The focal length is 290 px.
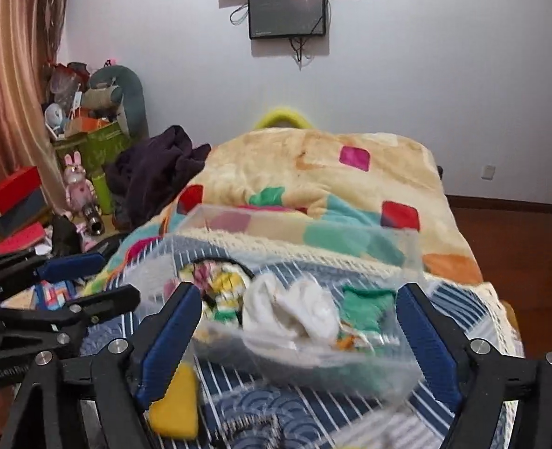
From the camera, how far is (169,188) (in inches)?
31.04

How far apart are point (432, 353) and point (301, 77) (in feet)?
5.089

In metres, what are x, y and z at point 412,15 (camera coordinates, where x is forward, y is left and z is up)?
(1.057, -0.674, 1.064)

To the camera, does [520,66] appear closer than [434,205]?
No

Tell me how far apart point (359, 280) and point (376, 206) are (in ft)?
1.015

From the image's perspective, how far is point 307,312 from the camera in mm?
201

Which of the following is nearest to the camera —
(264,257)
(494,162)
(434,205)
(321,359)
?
(321,359)

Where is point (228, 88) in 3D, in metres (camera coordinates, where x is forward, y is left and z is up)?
(1.497, 0.279, 0.766)

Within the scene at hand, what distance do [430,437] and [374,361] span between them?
101mm

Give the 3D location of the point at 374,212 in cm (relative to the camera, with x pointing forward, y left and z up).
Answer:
(58.1, -20.5, 2.5)

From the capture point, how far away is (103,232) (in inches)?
35.36

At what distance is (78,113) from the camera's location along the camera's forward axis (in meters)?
1.363

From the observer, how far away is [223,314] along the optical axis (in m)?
0.253

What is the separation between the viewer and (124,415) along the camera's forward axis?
0.050m

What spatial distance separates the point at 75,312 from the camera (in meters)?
0.130

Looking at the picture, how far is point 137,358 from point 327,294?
183mm

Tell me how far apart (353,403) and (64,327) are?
0.216m

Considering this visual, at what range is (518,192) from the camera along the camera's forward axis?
140.7cm

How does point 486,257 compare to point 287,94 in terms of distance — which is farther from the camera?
point 287,94

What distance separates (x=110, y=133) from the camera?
145.2cm

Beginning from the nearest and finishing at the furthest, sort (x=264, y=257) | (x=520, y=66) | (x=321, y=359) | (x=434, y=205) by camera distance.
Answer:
(x=321, y=359)
(x=264, y=257)
(x=434, y=205)
(x=520, y=66)

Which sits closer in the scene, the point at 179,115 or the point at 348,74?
the point at 348,74
